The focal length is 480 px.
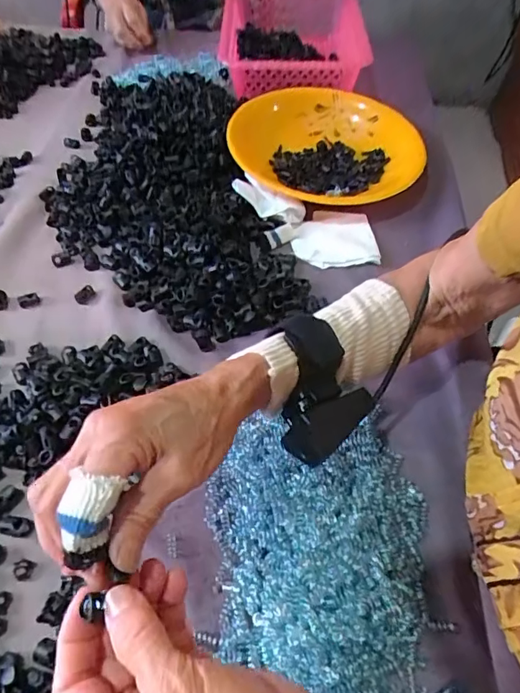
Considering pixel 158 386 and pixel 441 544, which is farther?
pixel 158 386

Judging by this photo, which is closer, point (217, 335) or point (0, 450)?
point (0, 450)

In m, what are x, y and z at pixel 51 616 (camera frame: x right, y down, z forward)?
(-0.139, 0.180, 0.322)

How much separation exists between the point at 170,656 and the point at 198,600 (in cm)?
14.8

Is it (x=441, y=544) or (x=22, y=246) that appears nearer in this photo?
(x=441, y=544)

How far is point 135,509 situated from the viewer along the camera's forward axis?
0.24m

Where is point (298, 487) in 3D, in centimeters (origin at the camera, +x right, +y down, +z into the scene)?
(2.9, 10.5, 36.1)

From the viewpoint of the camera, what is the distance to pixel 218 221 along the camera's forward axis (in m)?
0.53

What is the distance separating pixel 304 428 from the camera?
0.31 meters

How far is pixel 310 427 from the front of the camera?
0.31 metres

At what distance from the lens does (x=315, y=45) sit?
2.802 feet

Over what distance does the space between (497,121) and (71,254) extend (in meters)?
1.73

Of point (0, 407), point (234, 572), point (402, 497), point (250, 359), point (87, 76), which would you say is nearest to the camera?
point (250, 359)

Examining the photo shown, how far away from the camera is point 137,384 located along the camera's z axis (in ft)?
1.37

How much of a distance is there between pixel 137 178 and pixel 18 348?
241 mm

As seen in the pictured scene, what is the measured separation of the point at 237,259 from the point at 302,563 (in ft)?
0.99

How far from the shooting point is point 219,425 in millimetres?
258

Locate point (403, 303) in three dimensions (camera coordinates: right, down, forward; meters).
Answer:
(0.106, -0.031, 0.355)

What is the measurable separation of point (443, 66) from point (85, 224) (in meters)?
1.43

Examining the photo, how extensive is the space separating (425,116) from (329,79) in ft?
0.66

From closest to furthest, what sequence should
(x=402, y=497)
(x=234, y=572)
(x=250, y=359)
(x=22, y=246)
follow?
(x=250, y=359), (x=234, y=572), (x=402, y=497), (x=22, y=246)

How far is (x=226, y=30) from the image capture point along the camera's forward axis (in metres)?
0.79

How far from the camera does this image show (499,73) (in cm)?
162.3
